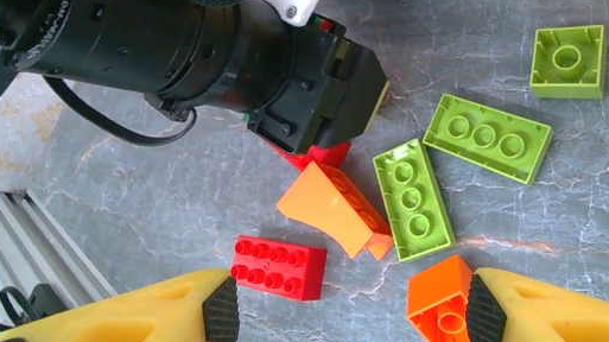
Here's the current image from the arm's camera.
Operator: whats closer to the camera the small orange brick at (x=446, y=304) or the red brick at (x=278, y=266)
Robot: the small orange brick
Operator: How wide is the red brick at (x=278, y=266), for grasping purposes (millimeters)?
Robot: 33 mm
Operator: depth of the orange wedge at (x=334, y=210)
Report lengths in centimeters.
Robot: 26.6 cm
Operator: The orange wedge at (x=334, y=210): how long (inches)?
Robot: 2.8 in
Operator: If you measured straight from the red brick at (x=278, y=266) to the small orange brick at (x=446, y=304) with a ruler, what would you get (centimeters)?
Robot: 11.6 cm
